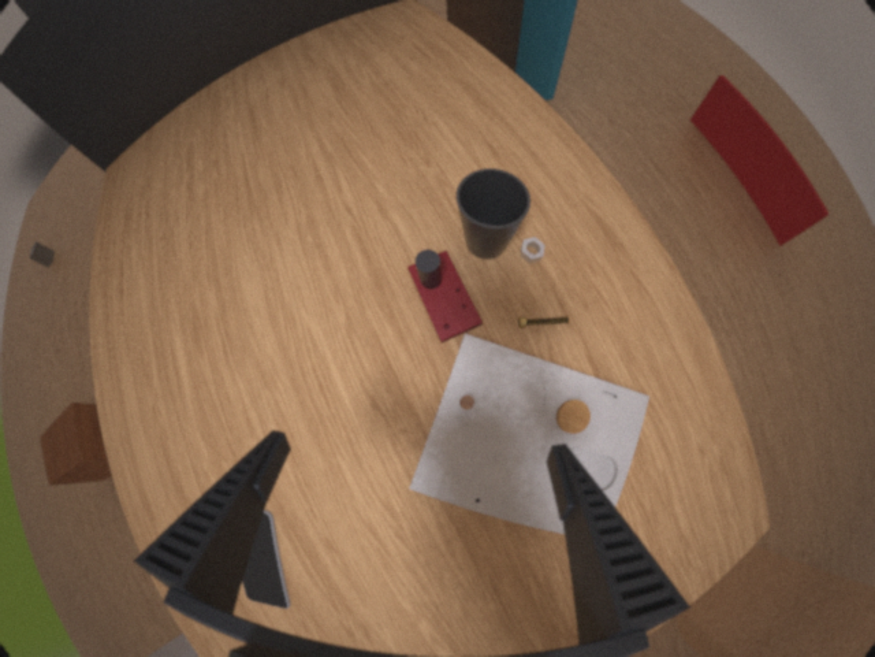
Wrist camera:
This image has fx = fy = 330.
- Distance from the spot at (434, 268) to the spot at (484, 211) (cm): 11.1 centimeters
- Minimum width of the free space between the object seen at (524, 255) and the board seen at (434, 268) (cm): 7.8 centimeters
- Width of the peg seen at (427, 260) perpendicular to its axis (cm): 2.4 centimeters
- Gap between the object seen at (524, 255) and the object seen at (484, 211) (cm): 1.5 centimeters
